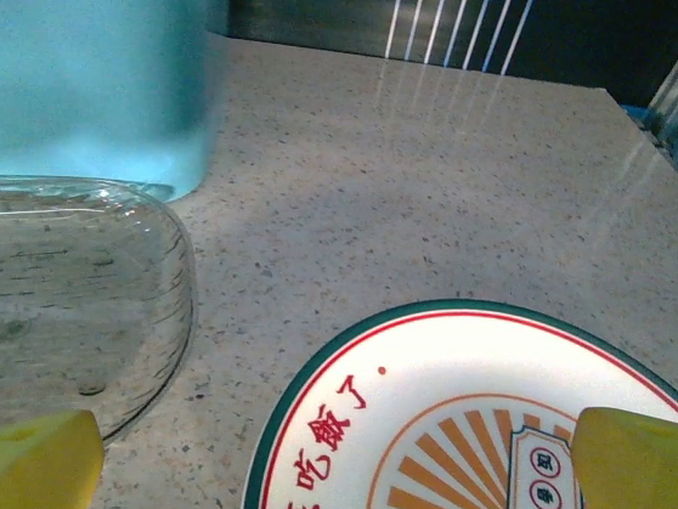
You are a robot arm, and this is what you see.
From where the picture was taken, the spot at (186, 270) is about 218 millimeters away.
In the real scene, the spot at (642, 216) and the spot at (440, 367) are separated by 206 millimeters, point to point.
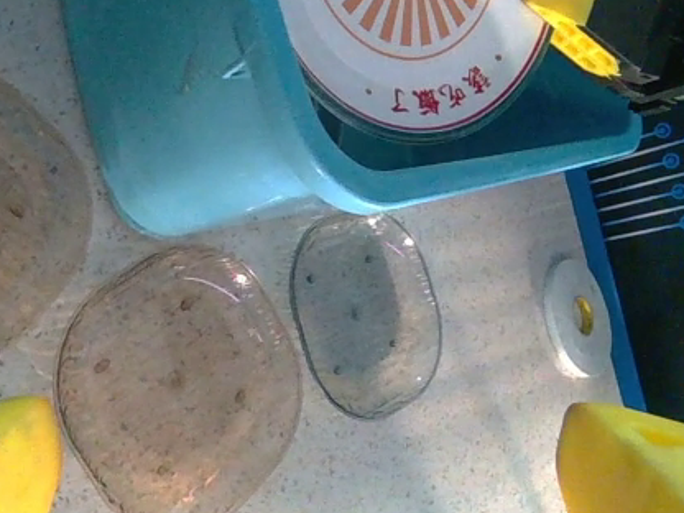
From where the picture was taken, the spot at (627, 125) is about 425 millimeters away.
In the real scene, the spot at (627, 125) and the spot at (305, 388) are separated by 273 millimeters, point to point.
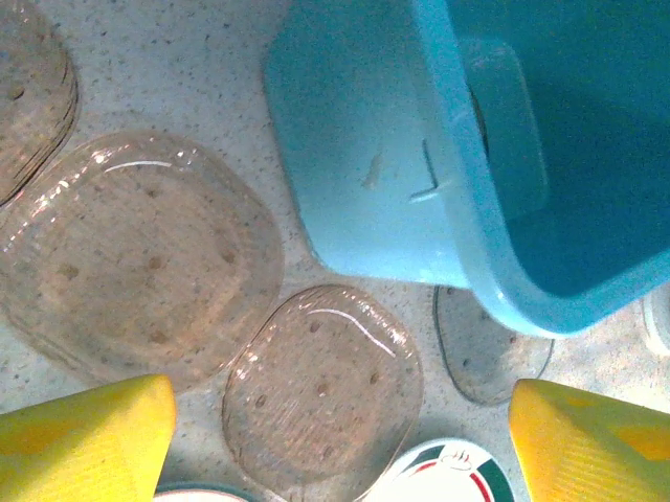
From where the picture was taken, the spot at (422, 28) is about 123 millimeters away.
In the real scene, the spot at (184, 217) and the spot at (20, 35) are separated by 130 millimeters, point to point.
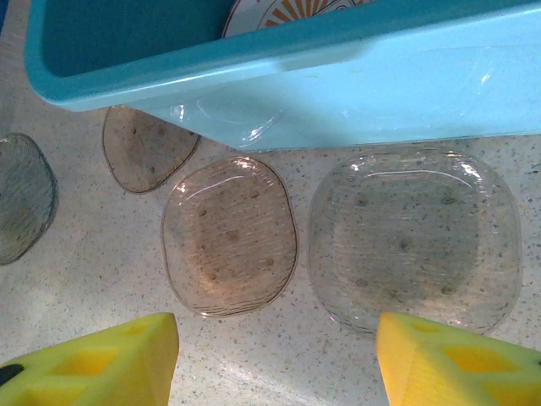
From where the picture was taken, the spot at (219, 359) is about 312 millimeters away.
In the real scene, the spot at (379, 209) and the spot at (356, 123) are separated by 85 millimeters, point to point.
